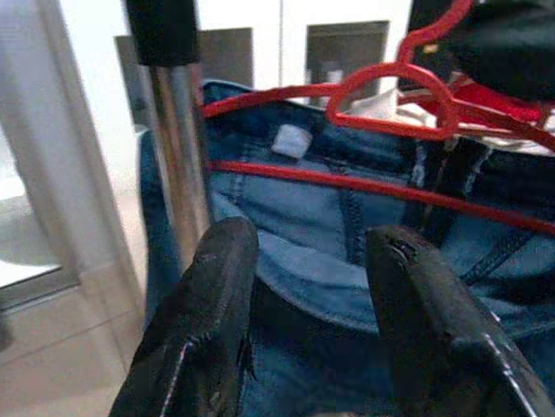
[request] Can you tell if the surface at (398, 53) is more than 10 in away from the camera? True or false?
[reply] False.
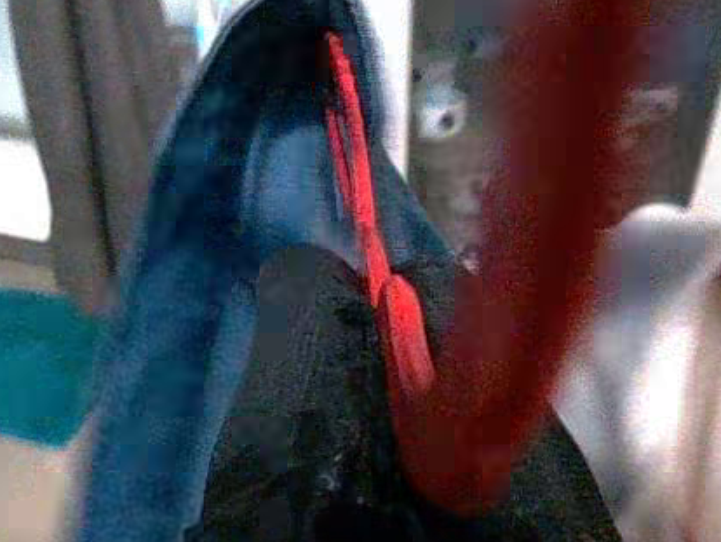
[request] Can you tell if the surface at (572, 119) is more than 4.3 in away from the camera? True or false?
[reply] False.
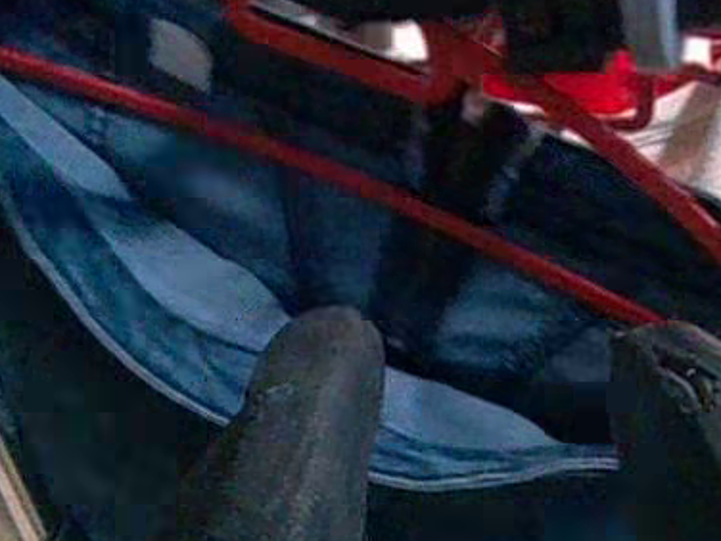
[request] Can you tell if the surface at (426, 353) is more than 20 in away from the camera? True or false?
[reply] False.
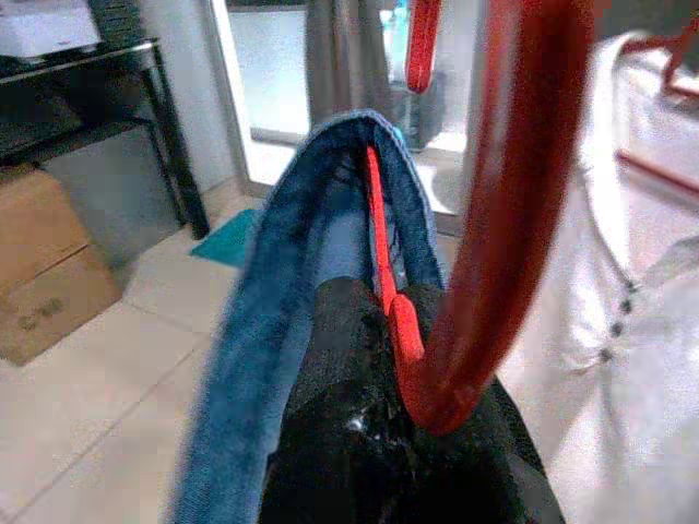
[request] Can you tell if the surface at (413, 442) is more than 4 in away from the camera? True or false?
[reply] False.
